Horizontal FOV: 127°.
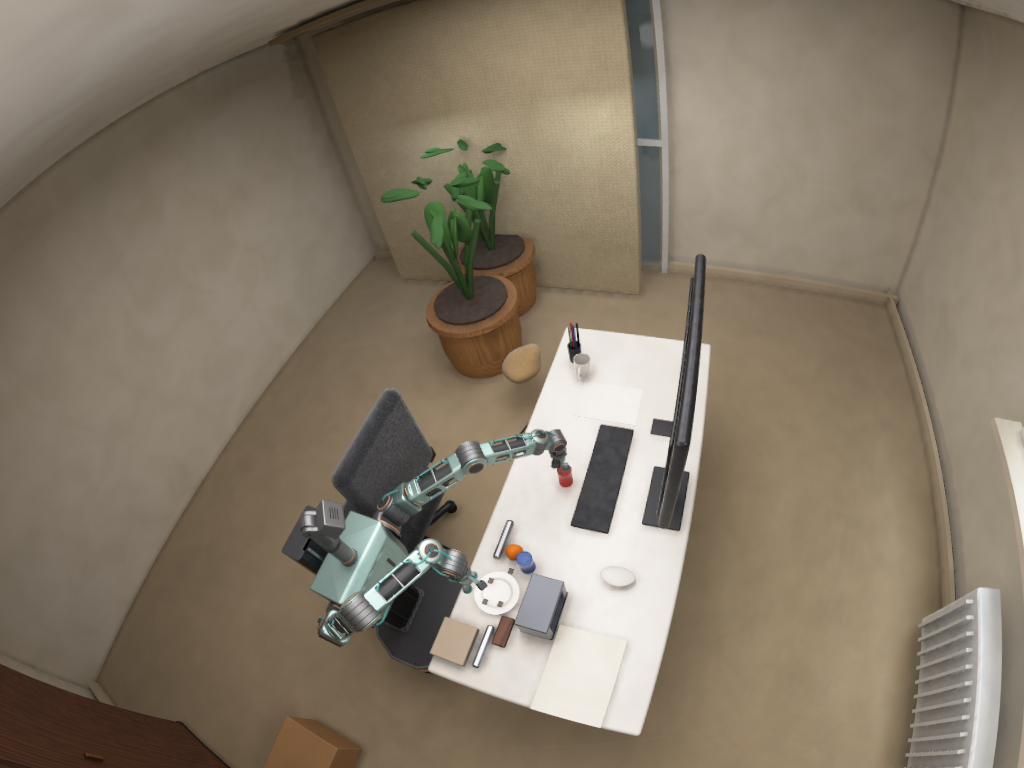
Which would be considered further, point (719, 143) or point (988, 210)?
point (719, 143)

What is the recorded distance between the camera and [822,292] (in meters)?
3.394

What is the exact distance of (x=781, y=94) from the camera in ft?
8.058

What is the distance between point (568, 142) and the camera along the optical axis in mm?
2922

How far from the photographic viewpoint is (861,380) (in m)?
2.745

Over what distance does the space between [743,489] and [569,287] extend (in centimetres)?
226.5

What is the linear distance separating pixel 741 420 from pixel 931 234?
7.536 ft

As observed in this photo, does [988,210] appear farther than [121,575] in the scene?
No

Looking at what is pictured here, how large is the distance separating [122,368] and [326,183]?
8.806 feet

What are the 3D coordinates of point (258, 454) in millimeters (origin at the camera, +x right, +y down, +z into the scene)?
(-2066, 575, 3352)

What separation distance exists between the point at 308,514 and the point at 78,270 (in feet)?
8.744

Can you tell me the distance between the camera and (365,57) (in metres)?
2.779

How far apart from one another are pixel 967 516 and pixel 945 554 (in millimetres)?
268

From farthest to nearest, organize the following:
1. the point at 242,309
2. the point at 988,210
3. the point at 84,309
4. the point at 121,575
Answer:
1. the point at 242,309
2. the point at 121,575
3. the point at 84,309
4. the point at 988,210

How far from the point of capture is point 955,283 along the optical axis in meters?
2.111

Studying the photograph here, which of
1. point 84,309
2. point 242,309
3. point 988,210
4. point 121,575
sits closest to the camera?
point 988,210

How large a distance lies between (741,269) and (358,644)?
4.063m

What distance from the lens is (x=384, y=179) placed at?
3666 millimetres

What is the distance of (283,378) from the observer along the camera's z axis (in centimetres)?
392.1

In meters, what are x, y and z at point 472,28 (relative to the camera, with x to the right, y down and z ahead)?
(-0.263, -2.367, 2.437)

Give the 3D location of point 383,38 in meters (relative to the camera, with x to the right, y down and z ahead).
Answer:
(-0.938, -2.522, 2.626)

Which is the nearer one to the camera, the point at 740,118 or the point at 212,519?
the point at 740,118

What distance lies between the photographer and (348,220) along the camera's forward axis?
4.551 meters
